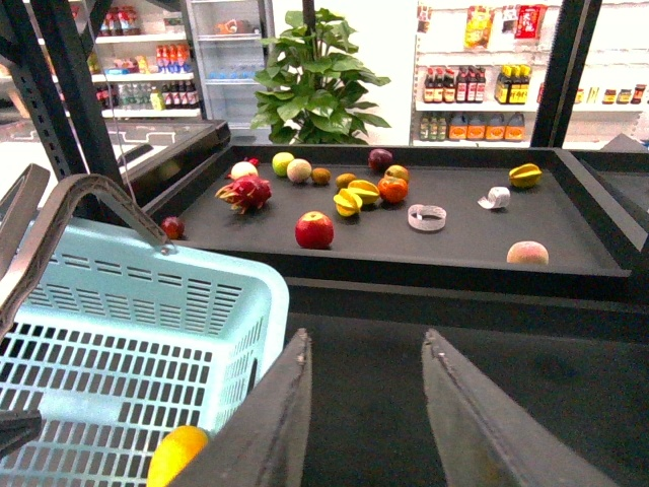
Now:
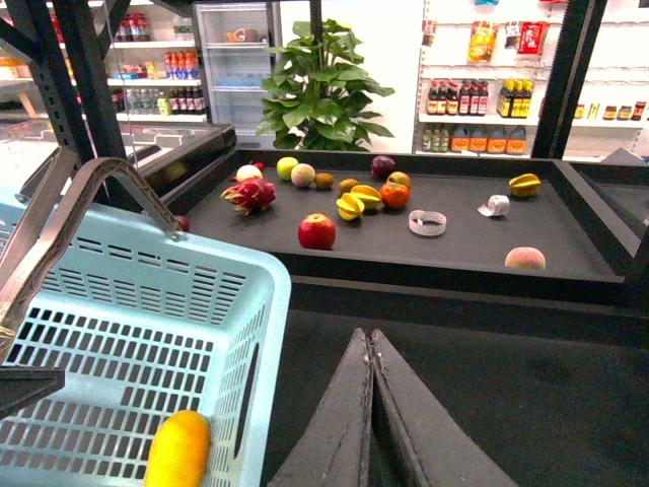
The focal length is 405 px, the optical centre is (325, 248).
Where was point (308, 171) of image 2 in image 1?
[304, 167]
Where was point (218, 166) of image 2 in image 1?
[212, 164]
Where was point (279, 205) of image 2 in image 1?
[275, 202]
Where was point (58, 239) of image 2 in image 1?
[30, 270]
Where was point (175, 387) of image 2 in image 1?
[174, 400]
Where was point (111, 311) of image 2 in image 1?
[104, 325]
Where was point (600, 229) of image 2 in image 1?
[604, 220]
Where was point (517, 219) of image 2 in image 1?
[518, 211]
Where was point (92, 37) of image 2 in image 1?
[74, 35]
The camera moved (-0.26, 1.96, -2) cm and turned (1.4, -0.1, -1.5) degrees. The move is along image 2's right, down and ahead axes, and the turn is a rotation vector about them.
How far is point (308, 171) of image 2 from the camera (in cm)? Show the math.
In image 1: (304, 167)
Lens distortion: small
With the camera's turn undone = (304, 167) rotated by (-1.4, 0.1, 1.5) degrees = (307, 177)
Disparity in y = 177 − 171 = 6 px, too small to triangulate
Depth ≈ 136.7 cm
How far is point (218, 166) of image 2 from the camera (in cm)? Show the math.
In image 1: (212, 164)
Lens distortion: small
With the camera's turn undone = (212, 164) rotated by (-1.4, 0.1, 1.5) degrees = (215, 171)
Disparity in y = 171 − 166 = 5 px, too small to triangulate
Depth ≈ 139.4 cm
